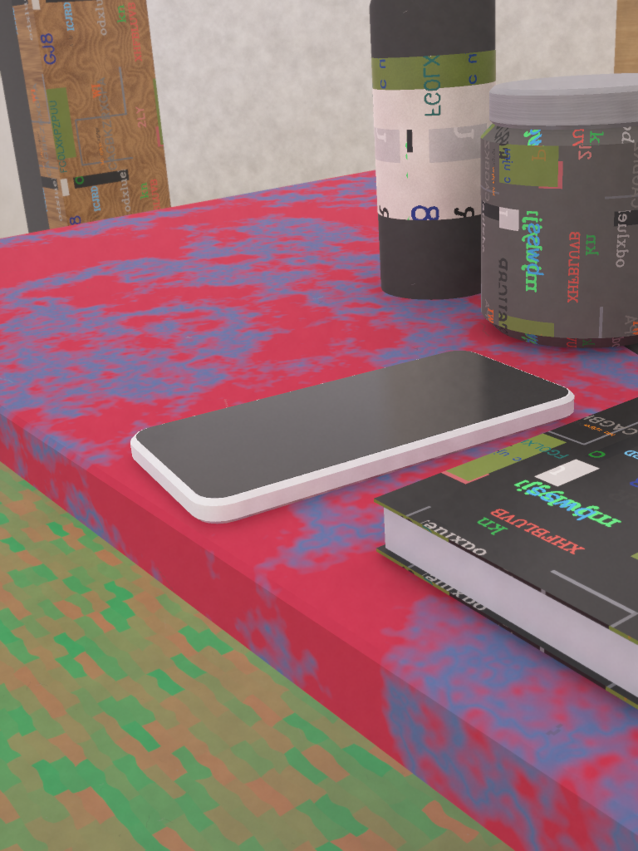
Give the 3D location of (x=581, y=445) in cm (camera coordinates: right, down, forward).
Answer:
(7.4, 0.6, 28.1)

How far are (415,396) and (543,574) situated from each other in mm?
140

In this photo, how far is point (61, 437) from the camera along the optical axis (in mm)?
359

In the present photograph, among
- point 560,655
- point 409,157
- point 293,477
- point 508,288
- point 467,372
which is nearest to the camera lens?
point 560,655

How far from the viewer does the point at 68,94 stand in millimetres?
1624

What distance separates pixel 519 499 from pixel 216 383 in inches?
7.07

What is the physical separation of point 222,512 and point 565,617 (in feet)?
0.360

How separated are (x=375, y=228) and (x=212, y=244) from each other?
0.368ft

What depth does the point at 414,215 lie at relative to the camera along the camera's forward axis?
19.11 inches

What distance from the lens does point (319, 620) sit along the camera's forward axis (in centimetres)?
24.1

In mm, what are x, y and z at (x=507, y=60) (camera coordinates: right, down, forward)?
(705, -1362, 3702)

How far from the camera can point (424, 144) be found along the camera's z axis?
47.1 cm

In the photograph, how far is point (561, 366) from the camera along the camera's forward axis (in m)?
0.395

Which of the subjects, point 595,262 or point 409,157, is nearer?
point 595,262

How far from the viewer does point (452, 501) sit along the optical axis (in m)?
0.254

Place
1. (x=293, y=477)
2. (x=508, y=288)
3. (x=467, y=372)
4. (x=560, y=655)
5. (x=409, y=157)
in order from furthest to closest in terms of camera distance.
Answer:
(x=409, y=157) → (x=508, y=288) → (x=467, y=372) → (x=293, y=477) → (x=560, y=655)

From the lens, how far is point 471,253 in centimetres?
49.3

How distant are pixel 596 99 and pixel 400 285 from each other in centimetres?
15.6

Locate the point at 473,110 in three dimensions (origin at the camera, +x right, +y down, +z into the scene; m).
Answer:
(0.073, -0.148, 0.468)

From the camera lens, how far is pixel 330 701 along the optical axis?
0.247m

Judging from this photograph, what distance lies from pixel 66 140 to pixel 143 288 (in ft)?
3.920

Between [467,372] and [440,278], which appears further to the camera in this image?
[440,278]
